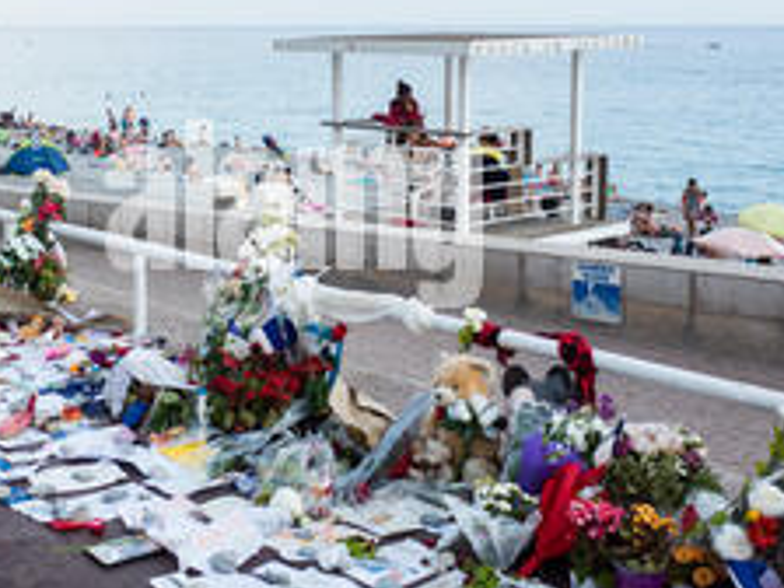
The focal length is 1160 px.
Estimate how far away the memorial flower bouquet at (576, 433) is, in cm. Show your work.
Endpoints: (547, 422), (613, 445)
True span: about 29.0 cm
Apparent span = sqrt((613 - 547)^2 + (445 - 422)^2) = 70 px
Depth = focal length * true span / apparent span = 1160 * 29.0 / 70 = 480.6 cm
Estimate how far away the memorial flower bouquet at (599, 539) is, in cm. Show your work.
Endpoints: (598, 494), (581, 578)
True span: about 32.5 cm
Apparent span = sqrt((598 - 581)^2 + (578 - 494)^2) = 86 px
Depth = focal length * true span / apparent span = 1160 * 32.5 / 86 = 438.4 cm
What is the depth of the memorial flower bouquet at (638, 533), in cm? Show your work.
Endpoints: (643, 503), (643, 571)
True span: about 25.5 cm
Apparent span = 571 - 503 = 68 px
Depth = focal length * true span / apparent span = 1160 * 25.5 / 68 = 435.0 cm
